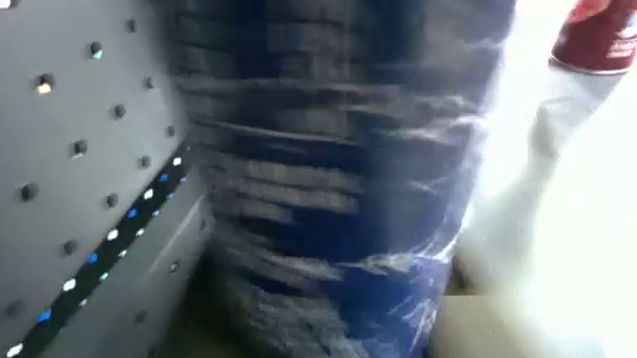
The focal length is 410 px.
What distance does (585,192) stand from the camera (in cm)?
26.2

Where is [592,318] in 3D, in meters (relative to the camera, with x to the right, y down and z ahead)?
(0.123, 0.063, 0.193)

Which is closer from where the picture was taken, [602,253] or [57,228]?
[57,228]

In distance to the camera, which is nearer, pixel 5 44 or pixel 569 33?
pixel 5 44

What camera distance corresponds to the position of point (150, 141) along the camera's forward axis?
0.535 ft

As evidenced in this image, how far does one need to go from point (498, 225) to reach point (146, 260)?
0.622 feet

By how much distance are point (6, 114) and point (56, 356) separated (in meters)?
0.077

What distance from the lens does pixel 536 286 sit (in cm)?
20.7

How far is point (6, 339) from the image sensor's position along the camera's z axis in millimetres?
108

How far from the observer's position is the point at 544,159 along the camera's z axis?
0.951 ft

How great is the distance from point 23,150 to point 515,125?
0.319 m

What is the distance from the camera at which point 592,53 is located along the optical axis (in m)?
0.364

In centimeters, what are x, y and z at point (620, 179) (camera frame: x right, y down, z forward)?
(18.7, 0.0, 27.1)

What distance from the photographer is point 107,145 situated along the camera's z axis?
140mm

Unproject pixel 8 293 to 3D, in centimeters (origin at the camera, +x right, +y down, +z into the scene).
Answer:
(-8.7, 3.2, 10.7)

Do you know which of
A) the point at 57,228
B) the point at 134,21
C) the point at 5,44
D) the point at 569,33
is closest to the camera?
the point at 5,44

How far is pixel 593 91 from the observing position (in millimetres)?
359

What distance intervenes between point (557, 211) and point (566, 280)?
0.053 m

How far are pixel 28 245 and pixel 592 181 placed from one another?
0.987 ft

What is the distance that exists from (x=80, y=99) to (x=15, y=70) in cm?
2.3

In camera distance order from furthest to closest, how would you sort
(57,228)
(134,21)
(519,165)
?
(519,165) → (134,21) → (57,228)

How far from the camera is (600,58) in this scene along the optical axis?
1.194 feet

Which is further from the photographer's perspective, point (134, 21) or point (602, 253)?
point (602, 253)
